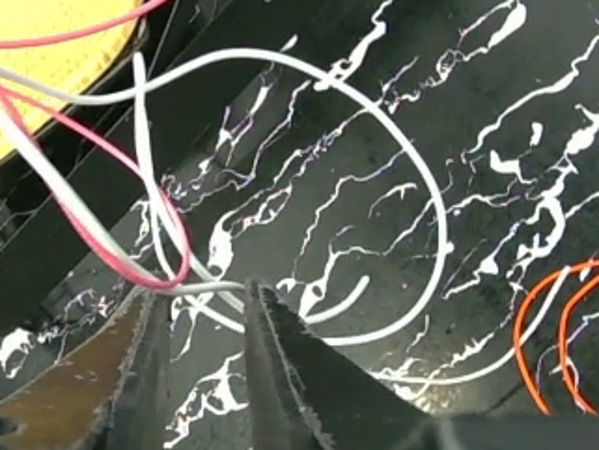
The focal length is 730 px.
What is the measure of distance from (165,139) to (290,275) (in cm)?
10.1

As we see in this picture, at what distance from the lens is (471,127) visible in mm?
368

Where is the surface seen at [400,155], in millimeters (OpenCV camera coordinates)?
(50, -35, 378)

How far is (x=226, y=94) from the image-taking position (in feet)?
1.321

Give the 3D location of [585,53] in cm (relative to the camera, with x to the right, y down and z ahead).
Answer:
(13.4, -8.2, 35.9)

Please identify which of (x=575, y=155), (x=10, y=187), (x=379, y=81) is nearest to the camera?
(x=575, y=155)

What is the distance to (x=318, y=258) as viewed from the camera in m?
0.375

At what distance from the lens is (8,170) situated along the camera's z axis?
0.489 meters

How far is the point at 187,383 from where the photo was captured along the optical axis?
14.95 inches

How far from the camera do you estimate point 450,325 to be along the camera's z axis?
33.7cm

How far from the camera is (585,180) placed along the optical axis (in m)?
0.337

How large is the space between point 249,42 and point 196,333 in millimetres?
158

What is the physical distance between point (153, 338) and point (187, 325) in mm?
273

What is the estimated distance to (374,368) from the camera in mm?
344

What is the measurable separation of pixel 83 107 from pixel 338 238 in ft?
0.576

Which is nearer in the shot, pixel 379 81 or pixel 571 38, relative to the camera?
pixel 571 38

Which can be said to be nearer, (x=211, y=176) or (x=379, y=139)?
(x=379, y=139)

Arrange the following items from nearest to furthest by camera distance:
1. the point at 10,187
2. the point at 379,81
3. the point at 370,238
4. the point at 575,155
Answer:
1. the point at 575,155
2. the point at 370,238
3. the point at 379,81
4. the point at 10,187

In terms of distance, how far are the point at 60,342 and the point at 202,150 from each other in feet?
0.466

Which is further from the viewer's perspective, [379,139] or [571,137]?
[379,139]

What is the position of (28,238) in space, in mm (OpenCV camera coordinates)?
(-143, 7, 374)

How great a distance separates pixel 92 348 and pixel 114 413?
22 millimetres

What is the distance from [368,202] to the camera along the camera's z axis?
376 mm
